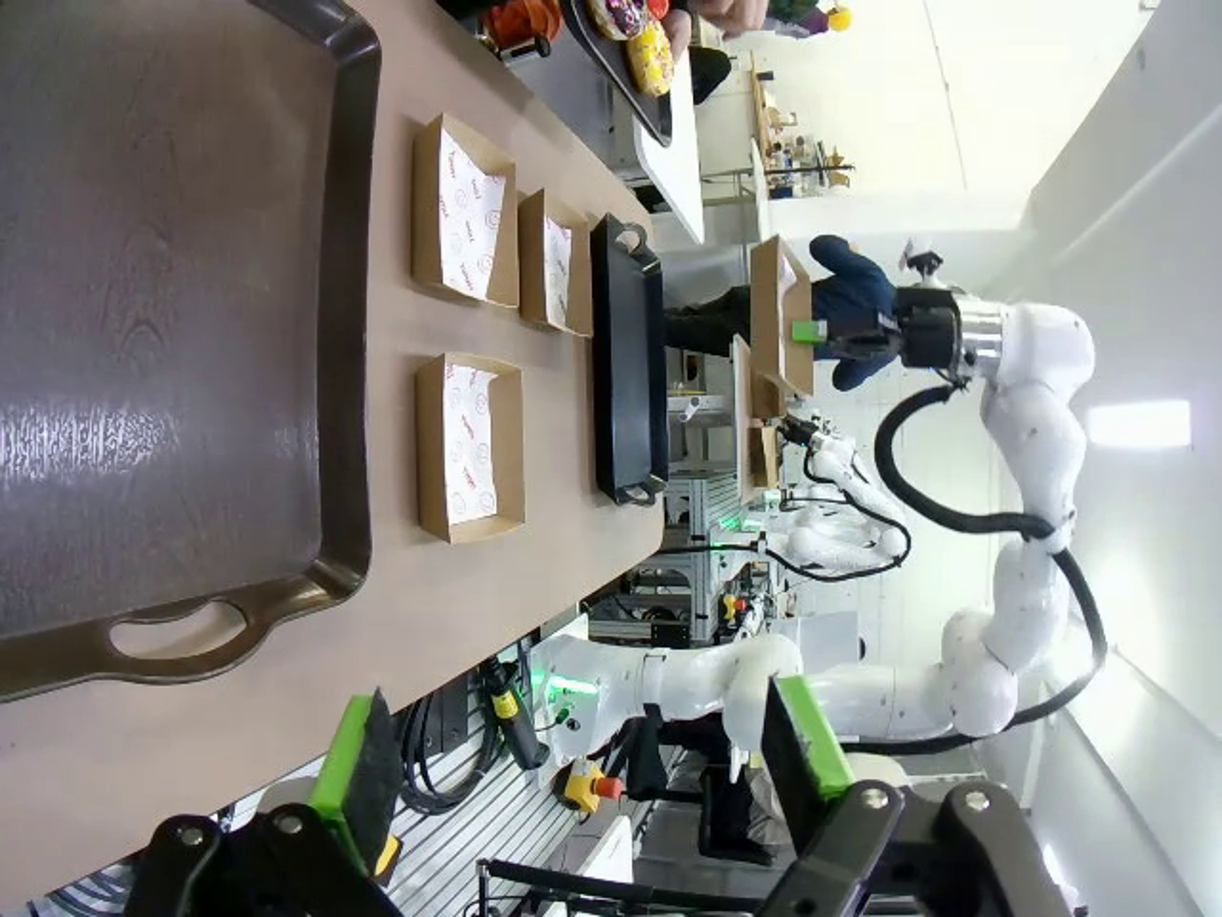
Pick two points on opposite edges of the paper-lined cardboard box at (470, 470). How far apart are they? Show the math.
Real size ≈ 15.7 cm
Endpoints: (470, 356), (470, 541)
Size in pixels = 541 - 356 = 185 px
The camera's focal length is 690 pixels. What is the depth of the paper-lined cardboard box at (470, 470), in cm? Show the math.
Depth = focal length × real size / size in pixels = 690 × 15.7 / 185 = 58.6 cm
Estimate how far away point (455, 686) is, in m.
0.790
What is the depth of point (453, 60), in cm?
53.6
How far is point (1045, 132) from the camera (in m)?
3.392
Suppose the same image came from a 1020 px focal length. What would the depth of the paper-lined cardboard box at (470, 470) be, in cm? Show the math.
Depth = focal length × real size / size in pixels = 1020 × 15.7 / 185 = 86.6 cm
